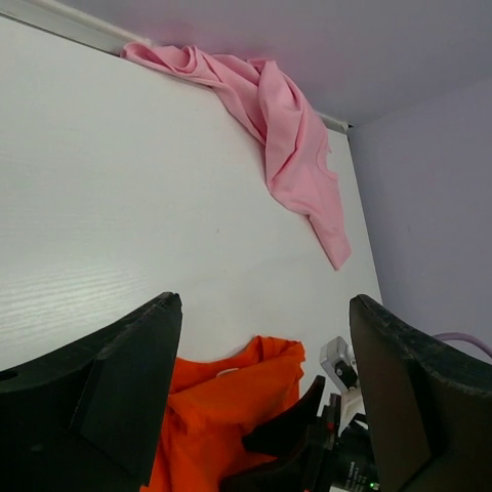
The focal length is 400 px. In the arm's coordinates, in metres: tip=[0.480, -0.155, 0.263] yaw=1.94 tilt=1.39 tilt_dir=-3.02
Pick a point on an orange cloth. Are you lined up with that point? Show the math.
Orange cloth: at (213, 409)
Going straight down, the gripper lands at: (6, 351)
Error right in the picture ≈ 0.173 m
Error up in the picture ≈ -0.040 m
Picture right, in the arm's axes = (cos(yaw), sin(yaw)) = (cos(1.94), sin(1.94)) = (-0.361, 0.933)
Picture up, in the arm's axes = (-sin(yaw), cos(yaw)) = (-0.933, -0.361)
Move = error right · picture right + error up · picture up = 0.173 · (-0.361, 0.933) + (-0.040) · (-0.933, -0.361) = (-0.025, 0.176) m
New position = tip + move = (0.480, -0.155) + (-0.025, 0.176) = (0.455, 0.021) m
Distance to move = √((-0.025)² + 0.176²) = 0.178 m
Lined up (within 0.02 m)? 0.178 ≥ 0.02, so no
